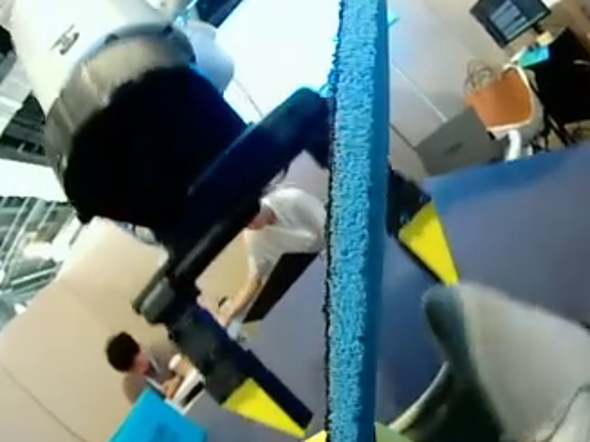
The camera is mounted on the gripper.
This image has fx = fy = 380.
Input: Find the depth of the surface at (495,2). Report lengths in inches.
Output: 75.1 inches
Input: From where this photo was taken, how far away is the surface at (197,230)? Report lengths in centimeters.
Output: 17.1 centimeters
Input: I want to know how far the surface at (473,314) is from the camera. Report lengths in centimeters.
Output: 7.4 centimeters
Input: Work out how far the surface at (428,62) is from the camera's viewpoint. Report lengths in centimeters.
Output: 203.2 centimeters
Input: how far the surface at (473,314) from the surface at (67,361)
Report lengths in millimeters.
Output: 2749 millimeters
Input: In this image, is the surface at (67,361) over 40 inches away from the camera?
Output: Yes
